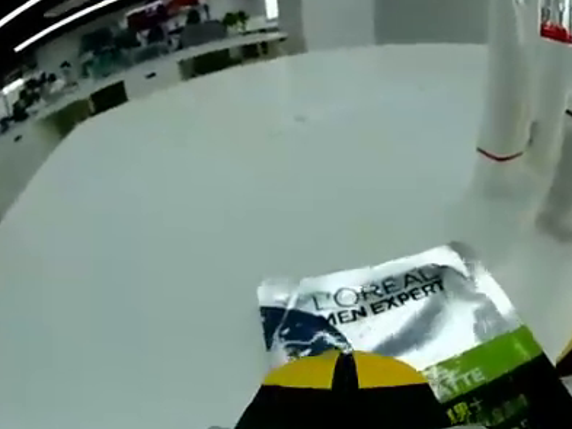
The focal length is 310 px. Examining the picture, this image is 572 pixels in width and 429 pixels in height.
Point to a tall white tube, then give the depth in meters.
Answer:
(504, 50), 0.130 meters

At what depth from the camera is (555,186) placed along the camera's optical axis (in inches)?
5.36

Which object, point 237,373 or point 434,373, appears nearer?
point 434,373

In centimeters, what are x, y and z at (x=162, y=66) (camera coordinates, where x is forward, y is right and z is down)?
(182.9, -88.7, -99.4)

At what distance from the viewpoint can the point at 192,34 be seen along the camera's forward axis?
9.983 feet

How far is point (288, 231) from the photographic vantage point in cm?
19.6

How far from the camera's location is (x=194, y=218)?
0.226 metres

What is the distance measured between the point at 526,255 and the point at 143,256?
0.249m

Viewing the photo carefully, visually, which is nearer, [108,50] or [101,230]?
[101,230]

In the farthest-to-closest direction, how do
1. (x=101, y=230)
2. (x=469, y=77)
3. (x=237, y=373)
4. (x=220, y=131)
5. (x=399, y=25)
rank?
(x=399, y=25)
(x=469, y=77)
(x=220, y=131)
(x=101, y=230)
(x=237, y=373)

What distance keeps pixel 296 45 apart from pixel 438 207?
2.706m

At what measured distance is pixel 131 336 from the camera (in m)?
0.147

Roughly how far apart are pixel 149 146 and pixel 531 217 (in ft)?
1.413

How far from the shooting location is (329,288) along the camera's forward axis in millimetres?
153

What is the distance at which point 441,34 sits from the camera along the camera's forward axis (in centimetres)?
233.2

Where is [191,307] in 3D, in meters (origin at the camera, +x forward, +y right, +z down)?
(0.159, -0.053, 0.050)

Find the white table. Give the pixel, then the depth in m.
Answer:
[176,223], 0.226 m

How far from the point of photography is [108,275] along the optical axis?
0.190 metres

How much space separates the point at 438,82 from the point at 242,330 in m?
0.509
